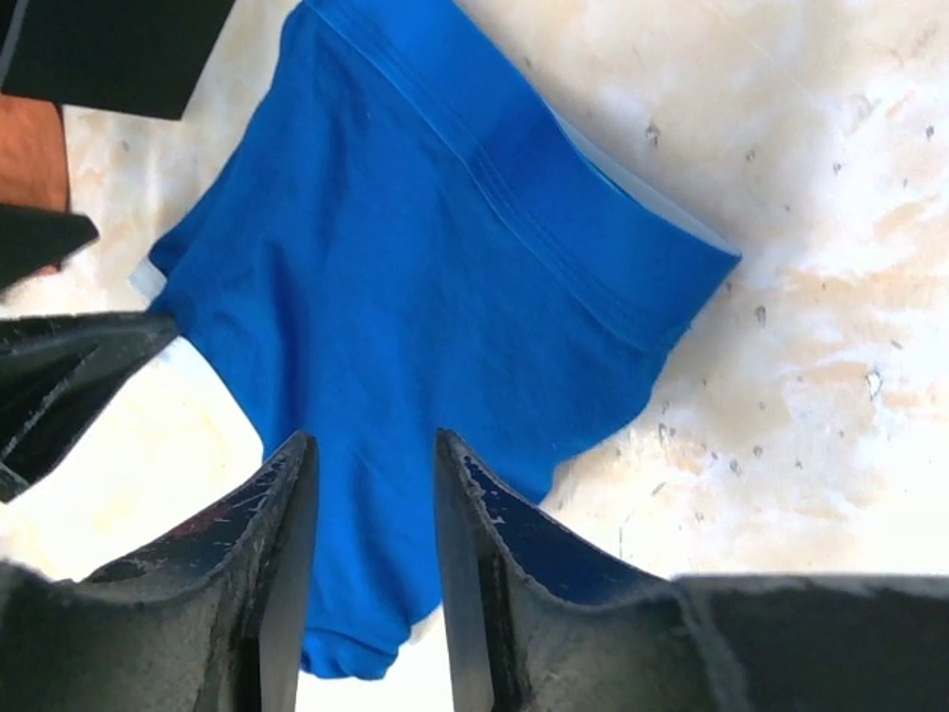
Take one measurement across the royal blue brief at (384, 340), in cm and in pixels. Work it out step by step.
Physical size ≈ 16.7 cm
Edge pixels: (213, 185), (549, 489)
Size in pixels = sqrt((549 - 213)^2 + (489 - 185)^2) = 453 px
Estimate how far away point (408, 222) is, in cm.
22.0
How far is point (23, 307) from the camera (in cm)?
38.8
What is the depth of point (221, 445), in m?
0.304
